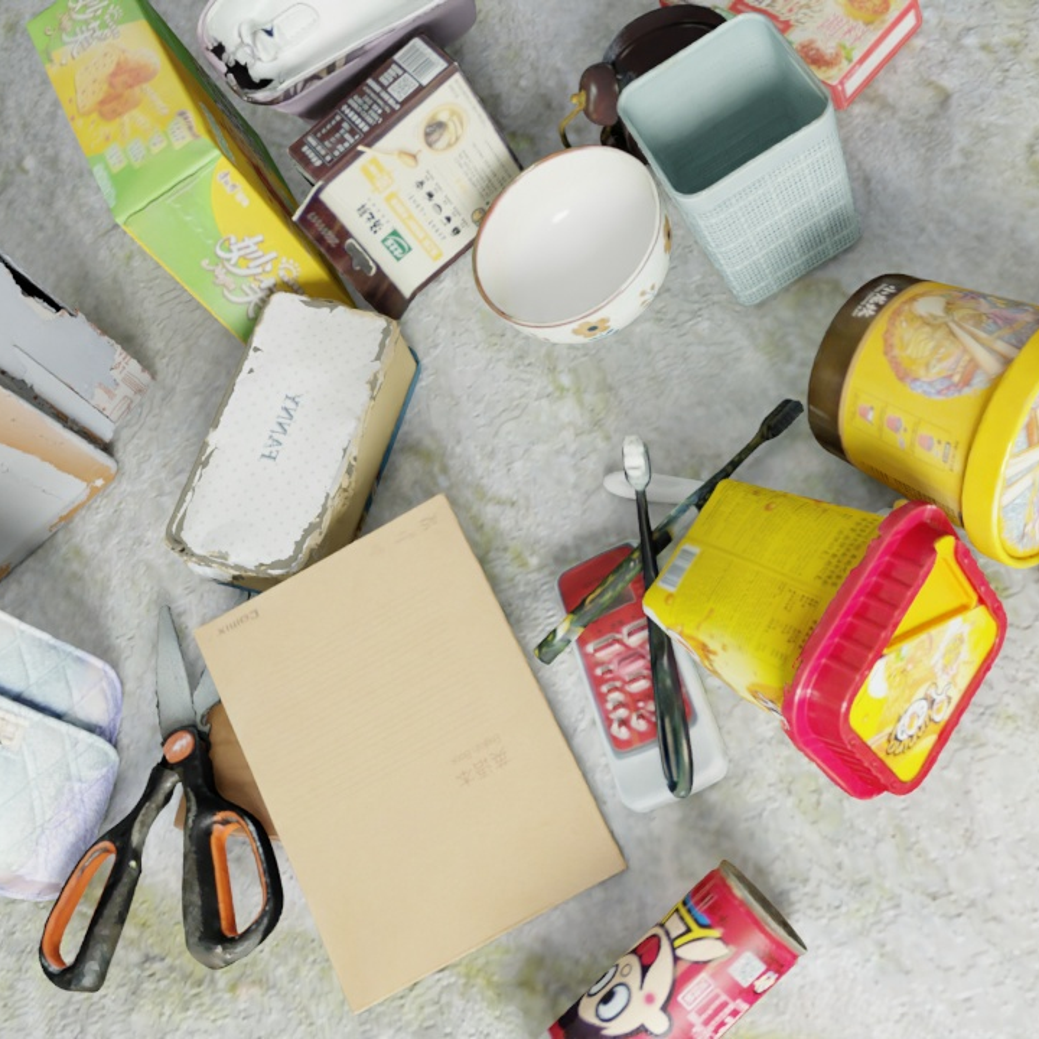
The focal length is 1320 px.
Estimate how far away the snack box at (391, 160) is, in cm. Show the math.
Edges: (319, 249), (480, 100)
Real size: about 12.9 cm
Size in pixels = sqrt((480 - 319)^2 + (249 - 100)^2) = 219 px
Depth = focal length * real size / size in pixels = 1320 * 12.9 / 219 = 77.8 cm
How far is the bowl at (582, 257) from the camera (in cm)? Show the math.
Edges: (569, 149), (569, 344)
Real size: about 10.9 cm
Size in pixels = 344 - 149 = 195 px
Depth = focal length * real size / size in pixels = 1320 * 10.9 / 195 = 73.8 cm
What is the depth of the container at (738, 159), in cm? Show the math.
Edges: (684, 48), (823, 264)
Real size: about 13.6 cm
Size in pixels = sqrt((823 - 684)^2 + (264 - 48)^2) = 257 px
Depth = focal length * real size / size in pixels = 1320 * 13.6 / 257 = 69.9 cm
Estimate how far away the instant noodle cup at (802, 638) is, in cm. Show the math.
Edges: (710, 495), (960, 718)
Real size: about 15.0 cm
Size in pixels = sqrt((960 - 710)^2 + (718 - 495)^2) = 335 px
Depth = focal length * real size / size in pixels = 1320 * 15.0 / 335 = 59.1 cm
